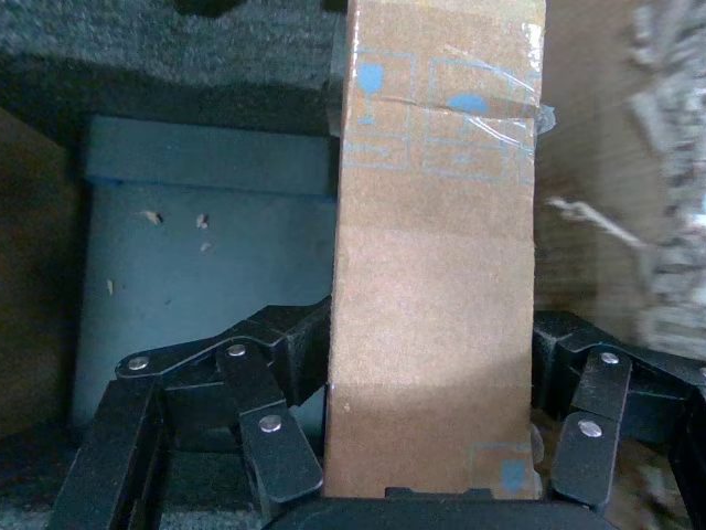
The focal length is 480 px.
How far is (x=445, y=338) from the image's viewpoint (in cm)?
11.6

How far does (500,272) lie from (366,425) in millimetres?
50

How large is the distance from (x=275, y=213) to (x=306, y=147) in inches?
1.94

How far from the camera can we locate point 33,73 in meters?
0.259

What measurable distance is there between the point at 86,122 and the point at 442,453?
310 millimetres

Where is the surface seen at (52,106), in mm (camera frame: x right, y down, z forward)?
(-175, -92, 293)

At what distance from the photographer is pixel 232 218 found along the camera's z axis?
33.0cm

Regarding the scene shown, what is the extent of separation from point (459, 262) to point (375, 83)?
0.049 m

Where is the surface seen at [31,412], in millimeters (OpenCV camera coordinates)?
(-202, 93, 315)

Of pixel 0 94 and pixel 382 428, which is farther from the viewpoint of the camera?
pixel 0 94

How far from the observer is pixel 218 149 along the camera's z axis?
0.325 metres

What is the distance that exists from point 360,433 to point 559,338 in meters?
0.053

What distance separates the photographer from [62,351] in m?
0.328

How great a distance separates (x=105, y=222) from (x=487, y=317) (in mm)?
290

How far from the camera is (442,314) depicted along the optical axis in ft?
0.382

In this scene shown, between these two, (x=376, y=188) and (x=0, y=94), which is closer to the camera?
(x=376, y=188)

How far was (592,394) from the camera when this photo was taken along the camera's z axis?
9.2 centimetres

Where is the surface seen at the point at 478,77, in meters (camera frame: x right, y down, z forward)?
(0.032, -0.048, 0.121)

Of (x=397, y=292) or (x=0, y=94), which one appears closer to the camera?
(x=397, y=292)

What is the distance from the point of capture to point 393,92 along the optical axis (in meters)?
0.120

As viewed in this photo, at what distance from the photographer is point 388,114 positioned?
0.392 ft
